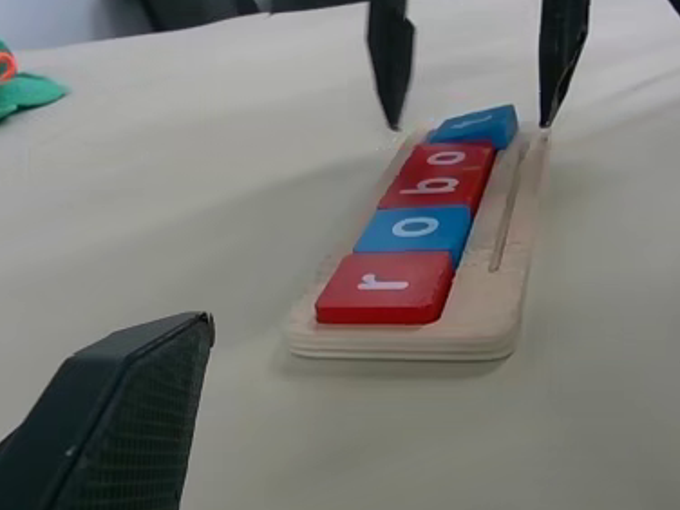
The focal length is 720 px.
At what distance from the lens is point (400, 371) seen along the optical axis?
174 mm

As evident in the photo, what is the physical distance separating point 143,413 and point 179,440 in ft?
0.05

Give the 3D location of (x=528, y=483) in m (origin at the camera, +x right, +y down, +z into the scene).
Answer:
(0.036, 0.044, 0.130)

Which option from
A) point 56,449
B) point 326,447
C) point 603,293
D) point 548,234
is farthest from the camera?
point 548,234

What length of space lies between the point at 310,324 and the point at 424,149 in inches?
4.54

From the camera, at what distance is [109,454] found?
6.9cm

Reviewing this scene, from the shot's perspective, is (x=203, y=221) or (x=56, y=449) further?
(x=203, y=221)

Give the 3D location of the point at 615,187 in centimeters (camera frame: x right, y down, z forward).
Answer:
(9.7, -2.4, 24.4)

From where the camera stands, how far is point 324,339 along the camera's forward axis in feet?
0.60

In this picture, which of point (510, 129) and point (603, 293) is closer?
point (603, 293)

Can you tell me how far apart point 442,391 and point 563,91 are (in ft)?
0.57

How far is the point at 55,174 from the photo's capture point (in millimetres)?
380

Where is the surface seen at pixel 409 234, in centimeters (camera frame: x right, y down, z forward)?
(2.1, -0.6, 21.2)

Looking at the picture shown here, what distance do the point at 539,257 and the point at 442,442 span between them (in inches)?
3.28

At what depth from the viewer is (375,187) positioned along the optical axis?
279 millimetres

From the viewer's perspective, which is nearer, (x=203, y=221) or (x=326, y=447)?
(x=326, y=447)

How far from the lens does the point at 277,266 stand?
23.9cm

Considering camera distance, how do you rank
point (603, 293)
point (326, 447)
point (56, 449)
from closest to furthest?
point (56, 449) < point (326, 447) < point (603, 293)

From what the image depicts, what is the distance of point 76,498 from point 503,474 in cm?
9.3

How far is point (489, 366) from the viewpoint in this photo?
0.551ft

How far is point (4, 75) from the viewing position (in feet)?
1.83

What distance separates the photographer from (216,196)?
307mm

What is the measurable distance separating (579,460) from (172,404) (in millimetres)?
84
